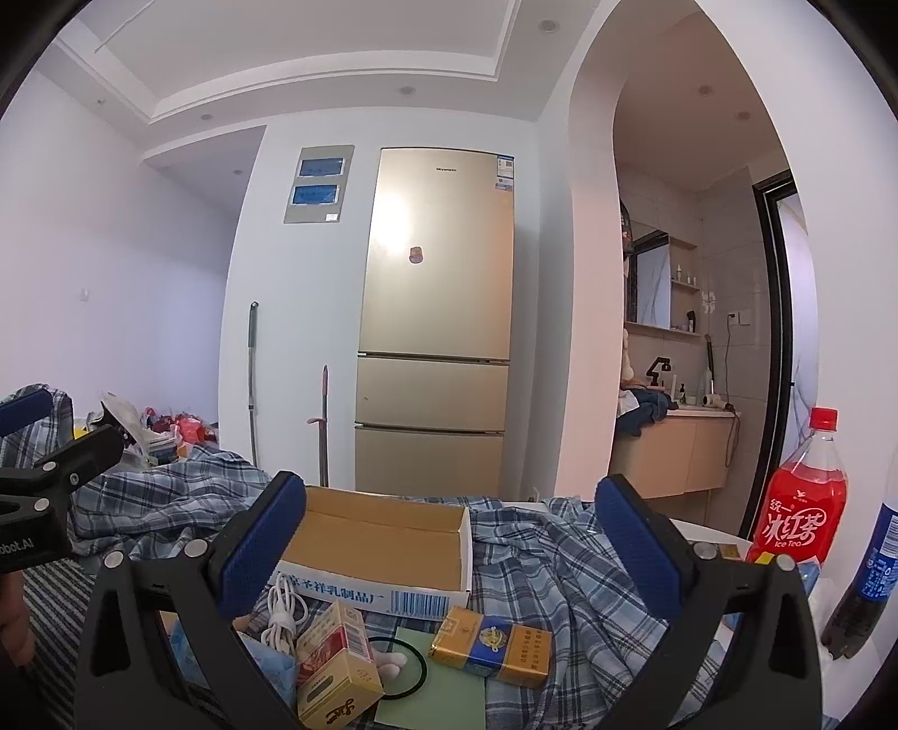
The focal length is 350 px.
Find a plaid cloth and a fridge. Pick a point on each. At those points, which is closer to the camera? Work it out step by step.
Plaid cloth: pixel (553, 574), depth ≈ 30.9 cm
Fridge: pixel (435, 336), depth ≈ 117.0 cm
Compare the depths: 30.9 < 117.0
Closer: plaid cloth
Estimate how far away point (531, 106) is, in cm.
152.1
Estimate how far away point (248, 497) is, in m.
0.430
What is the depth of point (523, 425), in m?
1.748
